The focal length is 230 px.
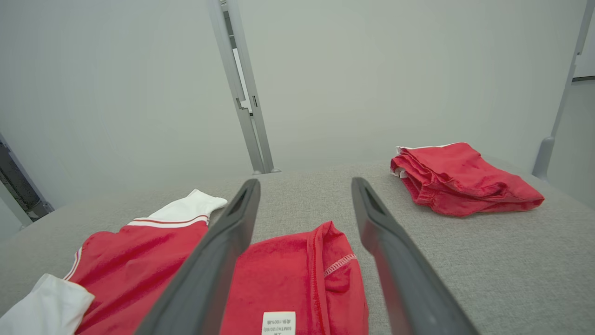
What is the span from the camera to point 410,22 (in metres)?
0.618

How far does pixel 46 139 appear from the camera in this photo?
2.772 ft

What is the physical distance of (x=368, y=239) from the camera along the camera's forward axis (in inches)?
3.29

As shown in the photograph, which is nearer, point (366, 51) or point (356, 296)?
point (356, 296)

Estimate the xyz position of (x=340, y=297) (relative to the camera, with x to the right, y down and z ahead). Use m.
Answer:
(0.042, 0.124, 0.215)

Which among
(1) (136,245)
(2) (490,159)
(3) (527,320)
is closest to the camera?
(3) (527,320)

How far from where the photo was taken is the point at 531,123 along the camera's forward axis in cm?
71.2

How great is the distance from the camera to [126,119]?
0.792 m

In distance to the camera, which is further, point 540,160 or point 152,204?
point 540,160

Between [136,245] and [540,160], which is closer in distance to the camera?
[136,245]

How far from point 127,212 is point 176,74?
472mm

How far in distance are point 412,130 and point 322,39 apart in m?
0.403

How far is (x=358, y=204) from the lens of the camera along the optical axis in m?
0.095

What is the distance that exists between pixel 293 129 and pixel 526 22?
2.399 ft

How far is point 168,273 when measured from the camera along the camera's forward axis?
259 millimetres

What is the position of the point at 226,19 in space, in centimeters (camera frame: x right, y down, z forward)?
(-19.9, -42.4, 65.4)

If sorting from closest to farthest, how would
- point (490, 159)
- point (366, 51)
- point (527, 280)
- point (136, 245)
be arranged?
point (527, 280)
point (136, 245)
point (490, 159)
point (366, 51)

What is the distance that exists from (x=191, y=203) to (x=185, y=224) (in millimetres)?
75

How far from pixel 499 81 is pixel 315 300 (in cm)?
84.5

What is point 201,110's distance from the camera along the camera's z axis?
0.763m

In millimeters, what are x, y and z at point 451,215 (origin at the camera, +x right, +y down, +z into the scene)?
(202, 63, 291)

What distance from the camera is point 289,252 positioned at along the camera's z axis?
10.37 inches

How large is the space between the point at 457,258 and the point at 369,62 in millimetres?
590
